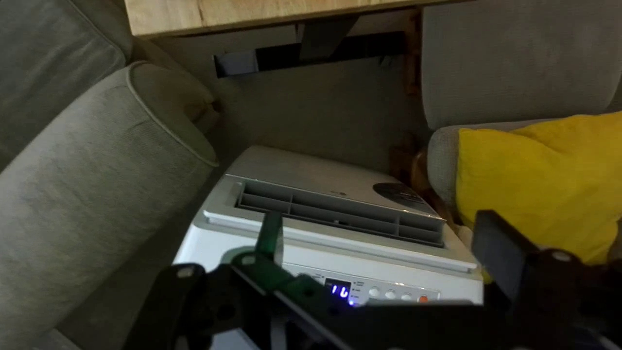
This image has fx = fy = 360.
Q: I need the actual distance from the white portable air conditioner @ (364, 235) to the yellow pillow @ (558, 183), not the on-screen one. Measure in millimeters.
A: 493
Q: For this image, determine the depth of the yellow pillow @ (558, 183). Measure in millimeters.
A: 758
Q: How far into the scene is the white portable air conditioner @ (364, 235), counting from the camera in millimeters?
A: 555
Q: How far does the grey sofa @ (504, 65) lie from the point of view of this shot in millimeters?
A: 911
